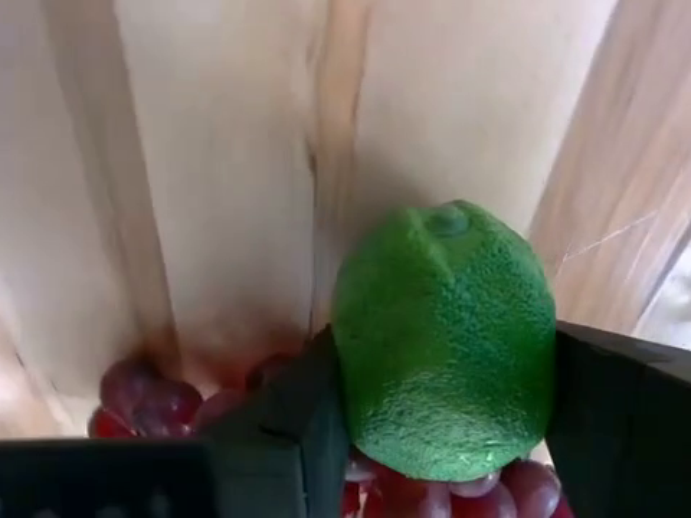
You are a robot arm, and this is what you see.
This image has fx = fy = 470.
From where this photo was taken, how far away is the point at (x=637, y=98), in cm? 8.9cm
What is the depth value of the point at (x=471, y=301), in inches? 3.1in
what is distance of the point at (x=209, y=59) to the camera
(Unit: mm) 87mm
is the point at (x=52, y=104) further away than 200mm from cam No
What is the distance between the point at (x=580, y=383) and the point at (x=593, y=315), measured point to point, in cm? 5.7cm
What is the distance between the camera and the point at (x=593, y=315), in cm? 12.7cm
